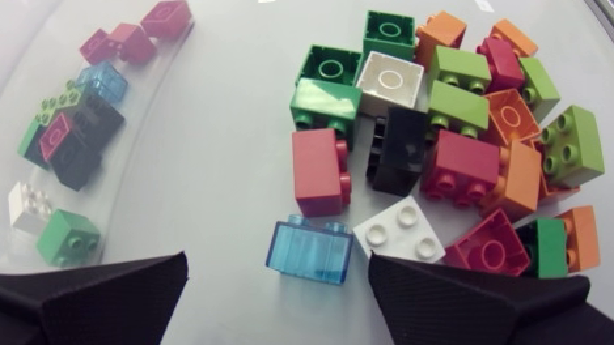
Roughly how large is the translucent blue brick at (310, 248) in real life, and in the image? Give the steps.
Real size: about 3.1 cm
Edges: (271, 241), (348, 256)
Size in the image = sqrt((348 - 271)^2 + (256 - 241)^2) = 78 px
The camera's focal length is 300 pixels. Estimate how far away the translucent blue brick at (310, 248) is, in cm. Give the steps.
Depth = focal length * real size / size in the image = 300 * 3.1 / 78 = 11.9 cm
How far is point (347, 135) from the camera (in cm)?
13.9
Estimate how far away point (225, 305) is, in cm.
14.0
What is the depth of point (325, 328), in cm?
12.7
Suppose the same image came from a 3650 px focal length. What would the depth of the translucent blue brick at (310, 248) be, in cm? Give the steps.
Depth = focal length * real size / size in the image = 3650 * 3.1 / 78 = 145.1 cm
